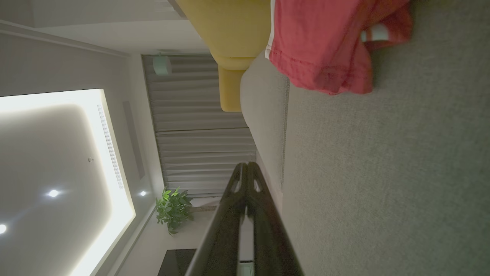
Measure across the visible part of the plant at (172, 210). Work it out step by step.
Actual size ≈ 60.2 cm
Edge pixels: (156, 212), (189, 210)
Apparent size = sqrt((189 - 156)^2 + (212 - 210)^2) = 33 px
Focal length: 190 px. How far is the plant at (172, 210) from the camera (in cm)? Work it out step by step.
Distance = focal length * actual size / apparent size = 190 * 60.2 / 33 = 346.6 cm
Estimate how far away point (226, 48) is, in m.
1.11
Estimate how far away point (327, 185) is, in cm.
22.2
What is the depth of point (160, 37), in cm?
212.3
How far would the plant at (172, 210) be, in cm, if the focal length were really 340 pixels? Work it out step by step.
Distance = focal length * actual size / apparent size = 340 * 60.2 / 33 = 620.2 cm
